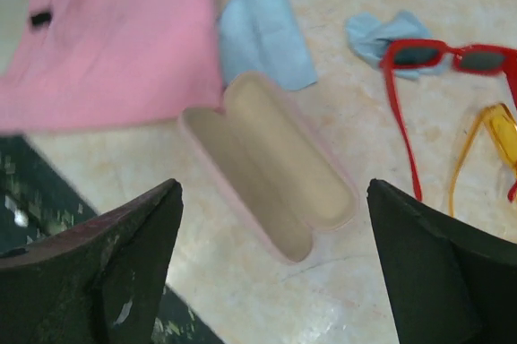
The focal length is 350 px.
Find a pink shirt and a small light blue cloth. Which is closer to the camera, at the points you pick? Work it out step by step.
Pink shirt: pixel (126, 55), depth ≈ 33.0 cm
Small light blue cloth: pixel (262, 38), depth ≈ 37.2 cm
Compare the depths: 33.0 < 37.2
Closer: pink shirt
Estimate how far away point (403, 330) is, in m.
0.104
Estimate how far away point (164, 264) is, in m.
0.120
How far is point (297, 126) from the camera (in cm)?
34.8
